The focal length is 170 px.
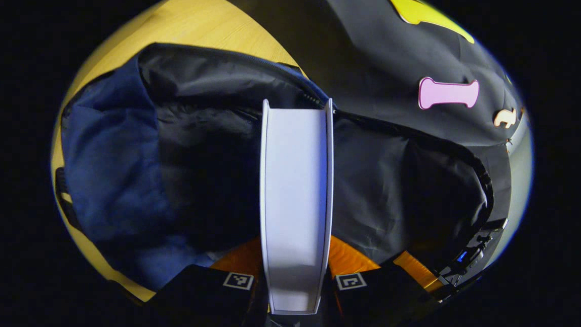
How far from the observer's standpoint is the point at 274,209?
0.295ft

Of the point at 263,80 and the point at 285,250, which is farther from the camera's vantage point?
the point at 263,80

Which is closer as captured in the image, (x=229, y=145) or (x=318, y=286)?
(x=318, y=286)

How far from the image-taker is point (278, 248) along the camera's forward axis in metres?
0.088

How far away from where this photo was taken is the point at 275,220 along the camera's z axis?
89 mm

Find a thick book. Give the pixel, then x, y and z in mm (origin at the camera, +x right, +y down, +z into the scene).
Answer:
(296,185), at (3, 15, 91)

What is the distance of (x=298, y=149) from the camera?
9.3cm

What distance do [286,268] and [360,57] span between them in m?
0.477

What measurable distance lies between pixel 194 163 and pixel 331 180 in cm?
14.3

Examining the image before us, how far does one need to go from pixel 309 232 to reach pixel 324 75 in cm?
46.7

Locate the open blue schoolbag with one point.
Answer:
[108,155]

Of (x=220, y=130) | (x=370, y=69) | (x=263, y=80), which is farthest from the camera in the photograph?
(x=370, y=69)

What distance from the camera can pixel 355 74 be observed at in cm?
36.5

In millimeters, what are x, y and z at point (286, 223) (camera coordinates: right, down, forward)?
(-2, 40, 89)

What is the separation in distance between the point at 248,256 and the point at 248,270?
17 millimetres

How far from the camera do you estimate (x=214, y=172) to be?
0.160 meters

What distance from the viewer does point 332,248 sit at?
0.347 ft

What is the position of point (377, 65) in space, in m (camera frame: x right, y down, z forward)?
(0.228, -0.298, 0.303)

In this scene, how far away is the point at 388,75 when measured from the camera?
325mm
